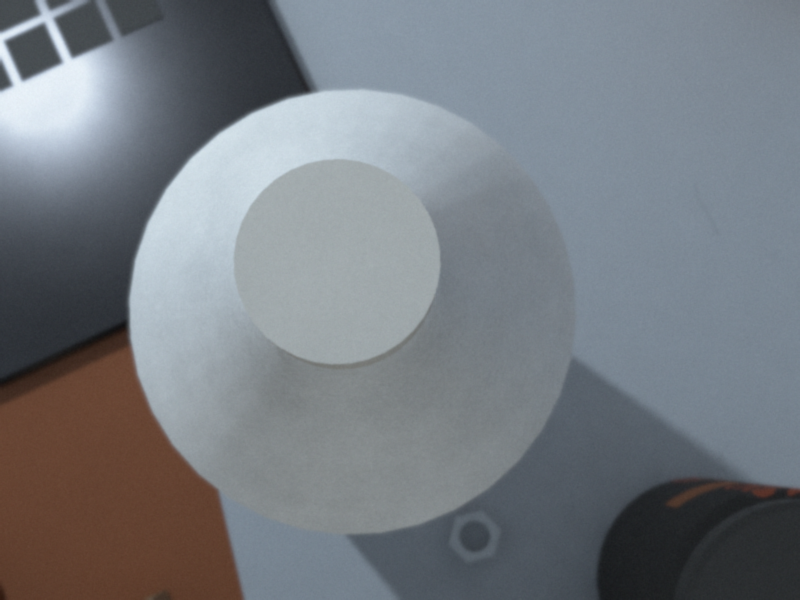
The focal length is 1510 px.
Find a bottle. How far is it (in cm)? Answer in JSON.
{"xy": [352, 311], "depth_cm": 21.7}
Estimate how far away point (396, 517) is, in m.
0.29
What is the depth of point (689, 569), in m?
0.38
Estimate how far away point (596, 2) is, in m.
0.54
